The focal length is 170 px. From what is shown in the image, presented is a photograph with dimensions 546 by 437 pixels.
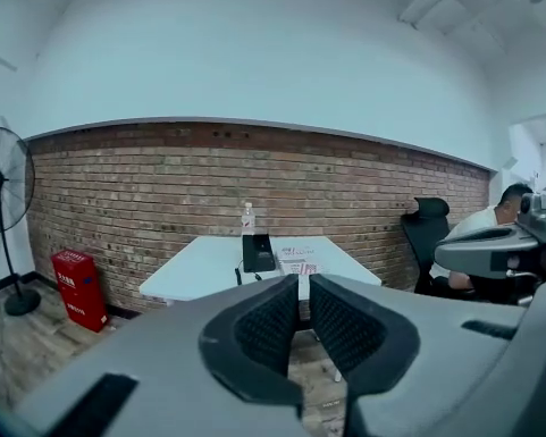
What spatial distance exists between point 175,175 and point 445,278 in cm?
170.9

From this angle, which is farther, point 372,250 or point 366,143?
point 372,250

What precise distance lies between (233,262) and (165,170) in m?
0.738

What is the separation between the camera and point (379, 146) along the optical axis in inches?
40.56

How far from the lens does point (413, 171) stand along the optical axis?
1.080 metres

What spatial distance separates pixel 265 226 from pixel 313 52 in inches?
45.96

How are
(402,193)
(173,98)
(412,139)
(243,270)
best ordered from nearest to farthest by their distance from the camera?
1. (243,270)
2. (173,98)
3. (412,139)
4. (402,193)

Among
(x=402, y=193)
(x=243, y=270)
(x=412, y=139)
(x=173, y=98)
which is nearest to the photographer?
(x=243, y=270)

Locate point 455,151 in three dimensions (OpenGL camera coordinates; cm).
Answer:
(161.1, 54.9, -92.6)

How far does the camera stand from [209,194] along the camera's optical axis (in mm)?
1032

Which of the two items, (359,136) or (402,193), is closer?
(359,136)

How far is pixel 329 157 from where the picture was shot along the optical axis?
1.028m

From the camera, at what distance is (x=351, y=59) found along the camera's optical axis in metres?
0.775

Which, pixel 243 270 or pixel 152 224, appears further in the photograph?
pixel 152 224

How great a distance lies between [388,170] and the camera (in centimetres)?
106.7

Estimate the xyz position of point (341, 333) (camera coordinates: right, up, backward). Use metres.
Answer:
(0.031, -0.058, -0.075)

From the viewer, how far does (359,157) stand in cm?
103.8

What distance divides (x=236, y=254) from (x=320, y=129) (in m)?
0.828

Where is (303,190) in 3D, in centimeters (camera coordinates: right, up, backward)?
(19.1, 17.8, -105.8)

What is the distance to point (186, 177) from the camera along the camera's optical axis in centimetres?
100.7

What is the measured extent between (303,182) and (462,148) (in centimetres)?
161.3

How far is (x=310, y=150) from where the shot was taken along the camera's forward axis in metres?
1.014

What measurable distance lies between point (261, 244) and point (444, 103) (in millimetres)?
1909
